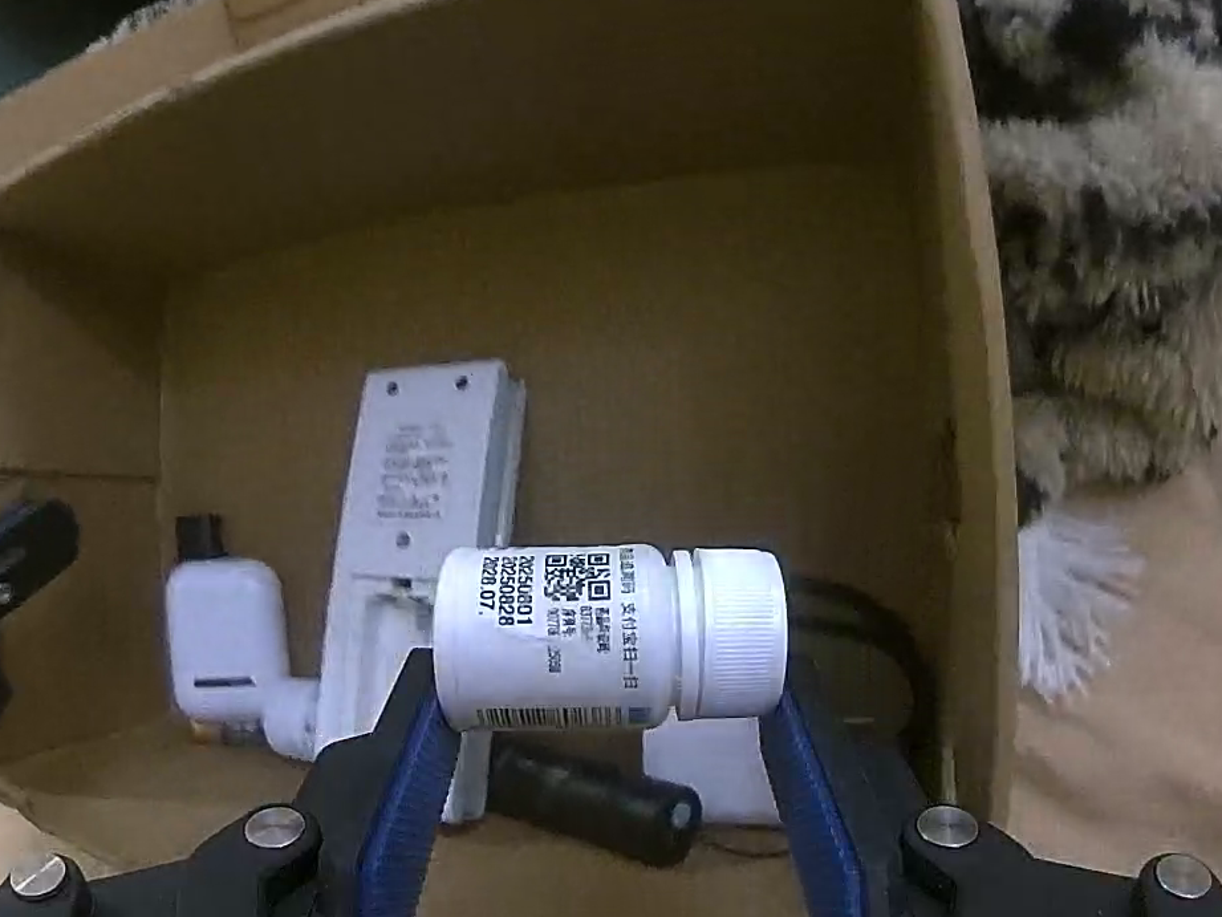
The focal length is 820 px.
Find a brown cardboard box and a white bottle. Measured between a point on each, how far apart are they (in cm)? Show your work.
Brown cardboard box: pixel (674, 167), depth: about 19.8 cm
White bottle: pixel (630, 634), depth: about 10.4 cm
Difference across the image: about 9.1 cm
Depth difference = 19.8 - 10.4 = 9.4 cm
Straight-line distance = sqrt(difference across the image^2 + depth difference^2) = sqrt(9.1^2 + 9.4^2) = 13.1 cm
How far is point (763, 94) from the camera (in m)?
0.164
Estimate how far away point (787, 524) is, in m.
0.189
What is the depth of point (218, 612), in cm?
20.6
